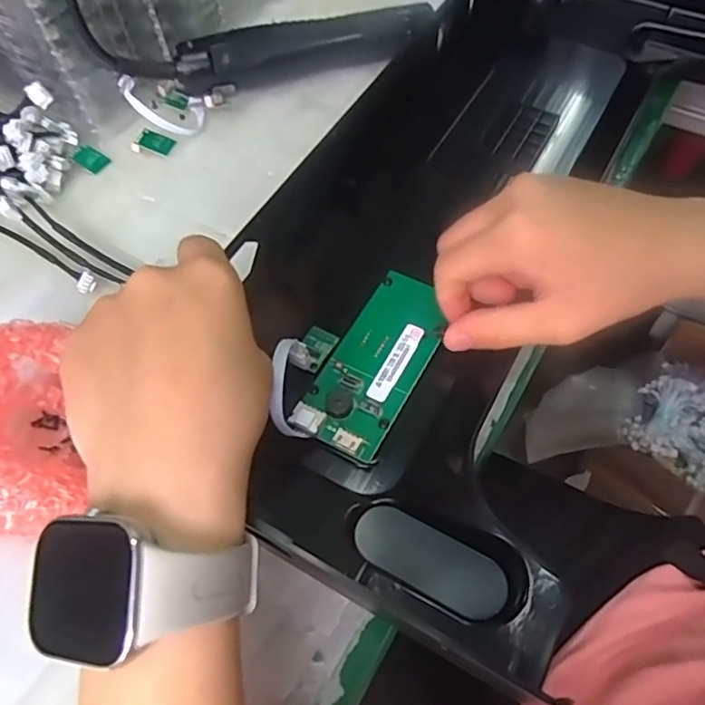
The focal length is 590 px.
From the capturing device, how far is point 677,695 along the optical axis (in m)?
0.327

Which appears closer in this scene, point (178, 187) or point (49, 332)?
point (49, 332)

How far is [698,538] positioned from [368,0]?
1.721 ft

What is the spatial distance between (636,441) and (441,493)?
27.53 inches

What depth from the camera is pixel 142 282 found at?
228 millimetres

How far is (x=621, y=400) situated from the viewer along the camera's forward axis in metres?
0.898

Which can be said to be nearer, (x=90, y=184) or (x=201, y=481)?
(x=201, y=481)

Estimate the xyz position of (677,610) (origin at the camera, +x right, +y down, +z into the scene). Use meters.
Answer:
(0.206, 0.163, 0.377)

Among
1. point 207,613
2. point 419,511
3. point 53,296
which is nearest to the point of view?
point 207,613

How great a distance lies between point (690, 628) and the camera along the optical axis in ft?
1.193

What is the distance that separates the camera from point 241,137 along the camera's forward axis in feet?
1.412

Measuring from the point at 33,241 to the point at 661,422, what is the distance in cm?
83.9

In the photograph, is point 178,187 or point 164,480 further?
point 178,187

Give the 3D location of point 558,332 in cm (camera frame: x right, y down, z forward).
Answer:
(9.5, -0.9, 27.4)

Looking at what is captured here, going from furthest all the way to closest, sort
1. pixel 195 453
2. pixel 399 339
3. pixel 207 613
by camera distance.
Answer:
pixel 399 339
pixel 195 453
pixel 207 613

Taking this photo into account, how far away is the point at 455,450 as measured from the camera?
292 millimetres

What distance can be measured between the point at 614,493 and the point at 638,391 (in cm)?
18.7

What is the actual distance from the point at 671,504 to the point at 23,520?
0.930 m

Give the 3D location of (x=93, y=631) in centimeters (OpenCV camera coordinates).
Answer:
(-7.5, 8.1, 17.2)

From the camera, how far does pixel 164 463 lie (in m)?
0.187

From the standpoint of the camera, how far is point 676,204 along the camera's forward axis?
0.916ft

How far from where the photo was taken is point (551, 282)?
0.266 metres

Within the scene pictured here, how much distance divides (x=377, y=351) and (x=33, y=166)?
263mm
